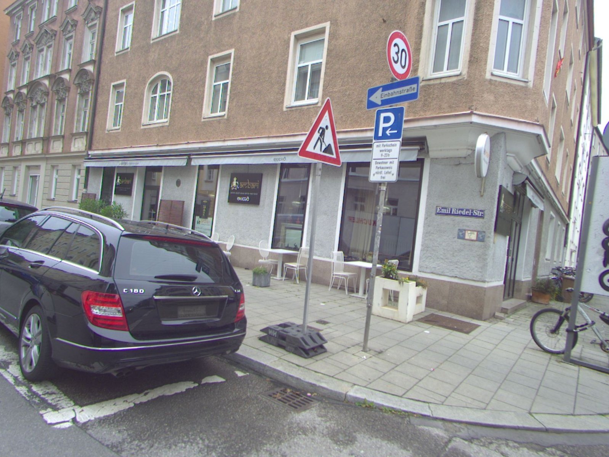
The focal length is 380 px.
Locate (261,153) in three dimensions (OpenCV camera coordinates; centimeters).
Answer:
(-123, -209, 1099)

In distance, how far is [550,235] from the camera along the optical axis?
54.6 feet

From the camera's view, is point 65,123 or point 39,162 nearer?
point 65,123

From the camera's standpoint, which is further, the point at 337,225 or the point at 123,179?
the point at 123,179

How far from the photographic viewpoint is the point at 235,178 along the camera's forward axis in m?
12.0

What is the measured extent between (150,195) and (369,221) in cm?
1052

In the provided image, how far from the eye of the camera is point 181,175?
1392 centimetres

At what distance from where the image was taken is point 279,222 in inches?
436

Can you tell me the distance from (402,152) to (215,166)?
9625mm

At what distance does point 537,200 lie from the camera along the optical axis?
978 centimetres

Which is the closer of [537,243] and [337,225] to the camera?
[337,225]

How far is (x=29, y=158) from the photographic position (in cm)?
2320

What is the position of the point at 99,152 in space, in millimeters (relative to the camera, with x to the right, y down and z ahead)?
(-9287, -3307, 17569)

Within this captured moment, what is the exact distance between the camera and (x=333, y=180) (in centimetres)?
956

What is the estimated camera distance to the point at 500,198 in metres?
7.41

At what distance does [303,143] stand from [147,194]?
535 inches

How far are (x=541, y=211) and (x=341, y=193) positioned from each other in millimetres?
7730

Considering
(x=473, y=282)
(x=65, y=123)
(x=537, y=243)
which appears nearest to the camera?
(x=473, y=282)

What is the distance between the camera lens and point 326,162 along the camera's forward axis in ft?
15.1

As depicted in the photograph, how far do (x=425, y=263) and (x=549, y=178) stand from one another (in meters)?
8.71

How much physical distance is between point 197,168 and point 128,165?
426 centimetres

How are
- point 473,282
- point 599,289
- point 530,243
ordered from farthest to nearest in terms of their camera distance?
point 530,243, point 473,282, point 599,289

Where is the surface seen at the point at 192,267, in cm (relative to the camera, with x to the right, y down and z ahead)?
(-131, 44, 442)
